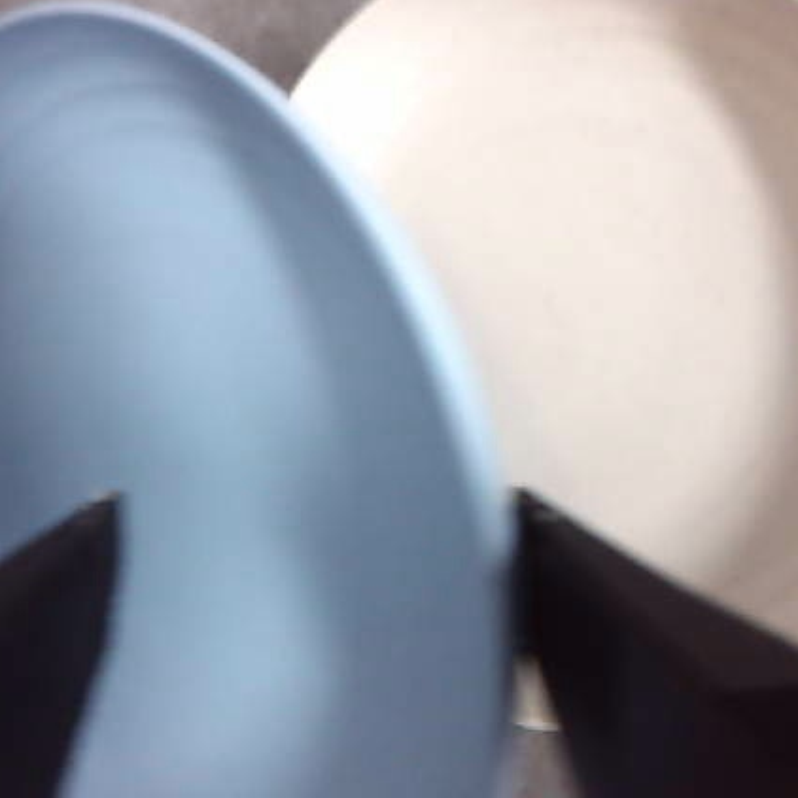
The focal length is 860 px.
Query: Compared with the jaws, is the cream-white plate at column 641, row 269 on the left or the right?
Result: right
Query: Compared with the jaws, is the blue plate at column 171, row 439 on the left or the right?
Result: left
Query: Seen from my wrist camera, is the cream-white plate at column 641, row 269 above or below my line, and how far? (in centimeters)
Result: 1.2 centimeters up
Query: How far does the arm still need to advance before the fingertips are even with the cream-white plate at column 641, row 269? (in centimeters)
Result: 10.1 centimeters
